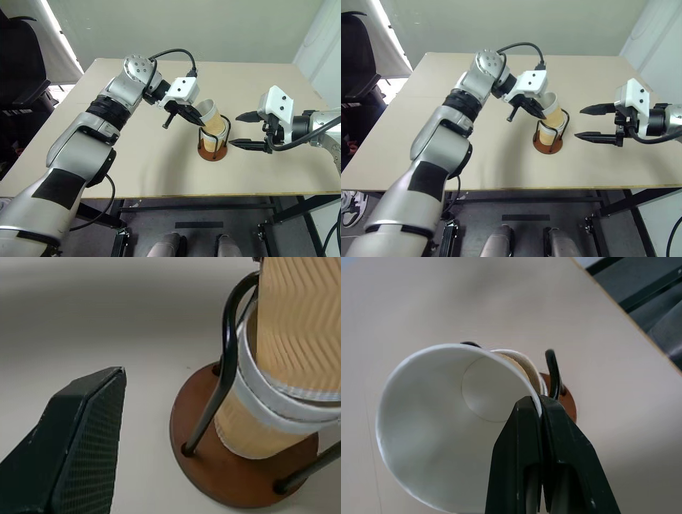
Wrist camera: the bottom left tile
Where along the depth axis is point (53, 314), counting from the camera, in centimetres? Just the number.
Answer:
31.8
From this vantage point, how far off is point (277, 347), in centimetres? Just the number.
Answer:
17.6
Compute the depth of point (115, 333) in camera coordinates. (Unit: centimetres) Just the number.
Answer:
31.7
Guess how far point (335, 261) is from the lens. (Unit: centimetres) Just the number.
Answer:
13.9
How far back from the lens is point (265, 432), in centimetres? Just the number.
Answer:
21.9
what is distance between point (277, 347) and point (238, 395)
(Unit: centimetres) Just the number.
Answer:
4.3
